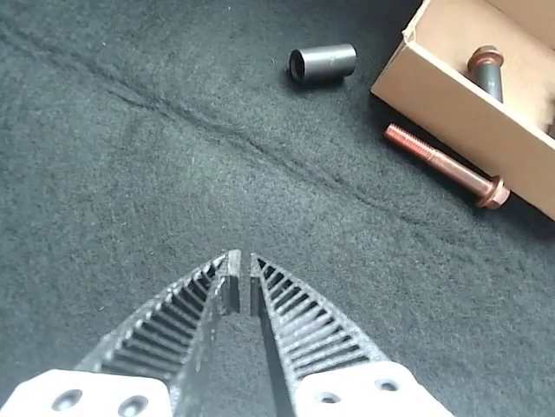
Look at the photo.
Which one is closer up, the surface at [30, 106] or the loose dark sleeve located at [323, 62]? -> the surface at [30, 106]
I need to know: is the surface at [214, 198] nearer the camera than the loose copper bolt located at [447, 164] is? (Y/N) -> Y
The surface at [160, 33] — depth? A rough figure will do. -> 219 millimeters
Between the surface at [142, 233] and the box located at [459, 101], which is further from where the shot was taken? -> the box located at [459, 101]
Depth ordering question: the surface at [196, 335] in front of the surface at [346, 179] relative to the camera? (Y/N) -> Y
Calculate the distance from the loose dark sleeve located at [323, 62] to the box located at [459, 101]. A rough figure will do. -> 76 millimeters
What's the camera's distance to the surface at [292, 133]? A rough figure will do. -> 218 millimeters
